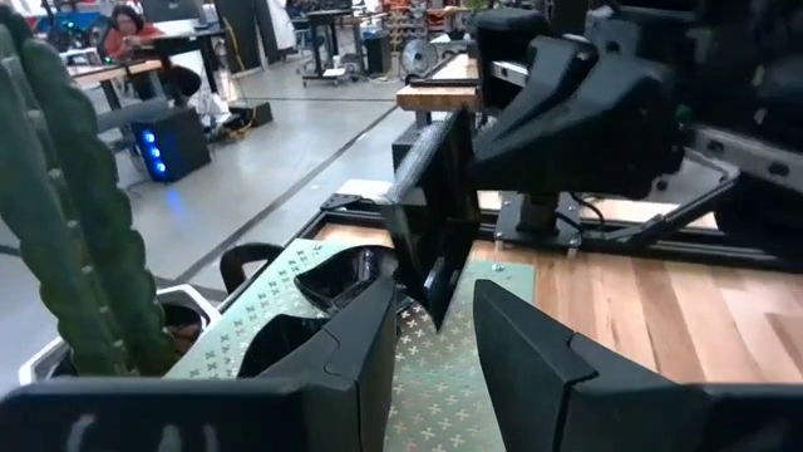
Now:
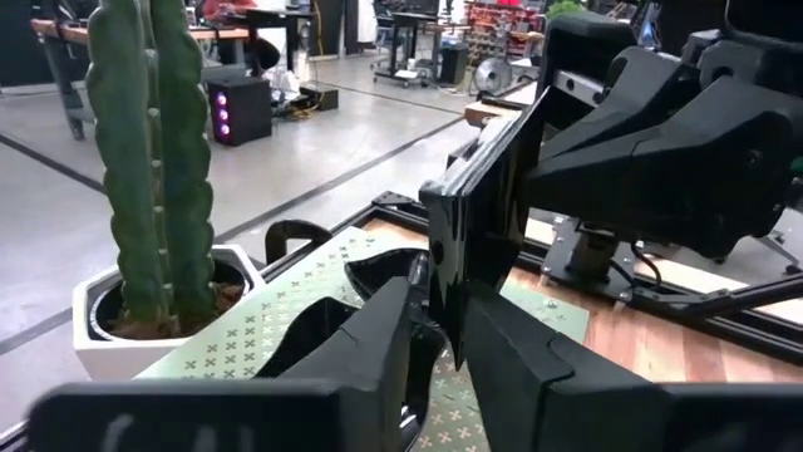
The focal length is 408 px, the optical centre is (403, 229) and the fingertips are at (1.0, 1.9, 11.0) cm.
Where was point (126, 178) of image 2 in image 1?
[45, 245]
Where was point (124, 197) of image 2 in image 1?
[47, 265]
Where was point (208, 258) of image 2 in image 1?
[156, 304]
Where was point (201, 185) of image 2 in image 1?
[128, 234]
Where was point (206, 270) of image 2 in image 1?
[156, 317]
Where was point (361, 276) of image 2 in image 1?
[314, 286]
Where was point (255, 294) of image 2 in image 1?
[212, 328]
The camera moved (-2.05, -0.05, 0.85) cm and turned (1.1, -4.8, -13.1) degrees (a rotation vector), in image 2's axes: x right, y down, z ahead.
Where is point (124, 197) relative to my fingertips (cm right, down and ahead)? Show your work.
In image 1: (47, 265)
Lens distortion: small
Without the rotation = (47, 265) rotated by (-1.1, 4.8, 13.1) degrees = (103, 198)
Parallax in x = 103 − 124 = -21 px
Pixels from centre = 103 − 403 = -300 px
Depth = (focal length × move right − pixels from centre × move ahead) ÷ parallax = (408 × (-2.05) − (-300) × 0.85) ÷ (-21) = (-836.4 − (-255)) ÷ (-21) = -581.4 ÷ (-21) = 27.7 cm
Right of the camera ≈ -19.2 cm
Down from the camera ≈ -2.2 cm
From the fingertips = (right, down, depth) − fingertips = (-19.2, -2.2, 27.7) − (1.0, 1.9, 11.0) = (-20.2, -4.1, 16.7) cm
Between the fingers? no
